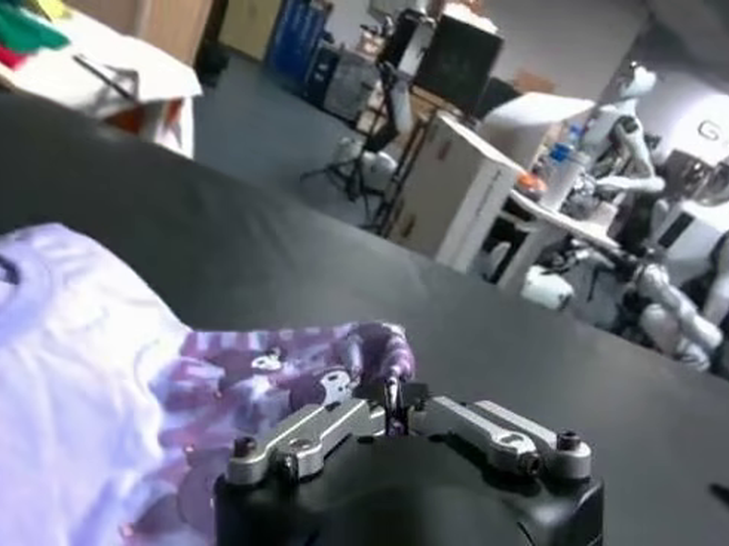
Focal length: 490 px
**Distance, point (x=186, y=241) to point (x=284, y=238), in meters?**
About 0.127 m

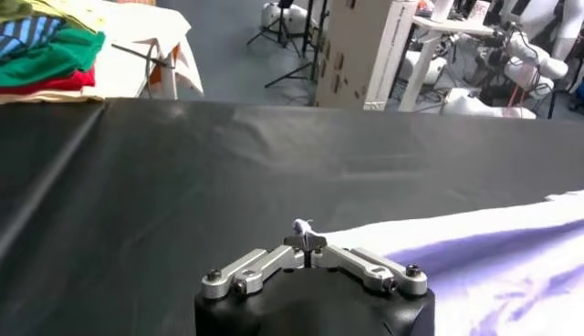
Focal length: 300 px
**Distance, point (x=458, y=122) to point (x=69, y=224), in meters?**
About 0.568 m

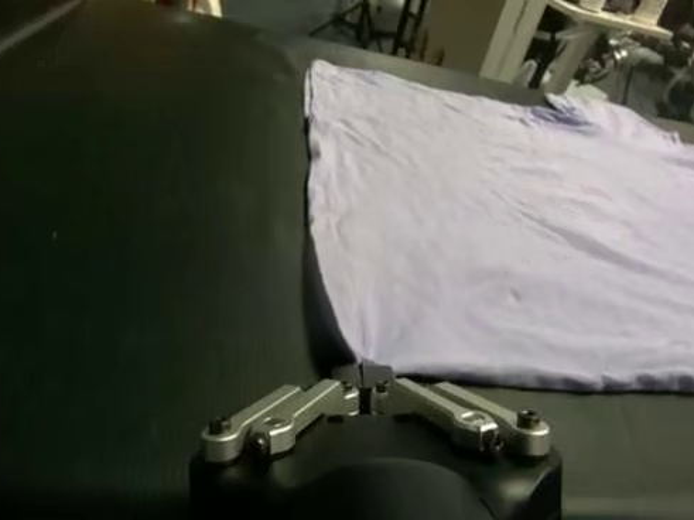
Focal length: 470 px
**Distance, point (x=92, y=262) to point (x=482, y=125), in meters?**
About 0.410 m

